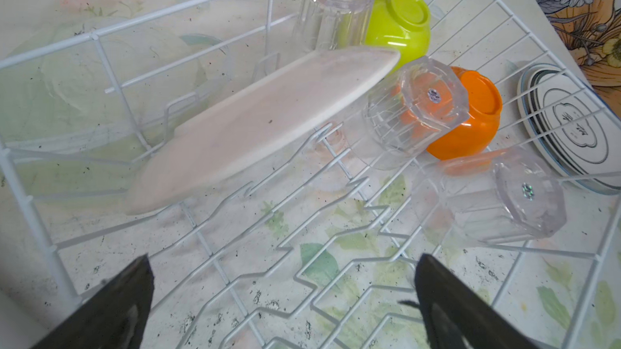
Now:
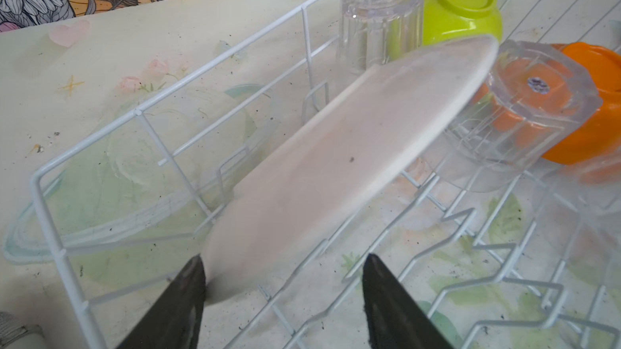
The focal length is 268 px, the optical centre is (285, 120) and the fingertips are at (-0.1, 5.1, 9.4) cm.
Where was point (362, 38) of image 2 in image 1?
[317, 21]
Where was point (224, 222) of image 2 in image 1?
[161, 155]
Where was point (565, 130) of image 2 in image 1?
[440, 132]
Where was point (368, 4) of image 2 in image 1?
out of view
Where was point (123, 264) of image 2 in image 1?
[51, 181]
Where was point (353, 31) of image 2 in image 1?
[311, 13]
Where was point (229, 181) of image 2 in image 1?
[173, 122]
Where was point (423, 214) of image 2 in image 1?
[335, 180]
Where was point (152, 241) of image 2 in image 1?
[88, 163]
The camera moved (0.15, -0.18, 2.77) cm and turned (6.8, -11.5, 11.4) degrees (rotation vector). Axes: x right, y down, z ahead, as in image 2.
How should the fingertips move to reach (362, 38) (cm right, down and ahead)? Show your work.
Same point in image 1: (317, 21)
Lens distortion: small
Without the rotation = (317, 21) rotated by (-6.8, 11.5, -11.4) degrees = (354, 43)
Parallax in x = 354 - 362 = -8 px, too small to triangulate
Depth by eye ~ 22.2 cm
Right of the camera ~ 6.4 cm
Down from the camera ~ -6.3 cm
From the fingertips = (right, down, depth) - fingertips = (6.4, -6.3, 22.2) - (-0.1, 5.1, 9.4) = (6.5, -11.4, 12.8) cm
Between the fingers? no
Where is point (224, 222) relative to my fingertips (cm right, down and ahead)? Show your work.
Same point in image 1: (161, 155)
Lens distortion: small, but non-square pixels can throw off triangulation
Depth by eye ~ 11.3 cm
Right of the camera ~ -2.6 cm
Down from the camera ~ 4.0 cm
From the fingertips = (right, down, depth) - fingertips = (-2.6, 4.0, 11.3) - (-0.1, 5.1, 9.4) = (-2.5, -1.1, 1.9) cm
Between the fingers? no
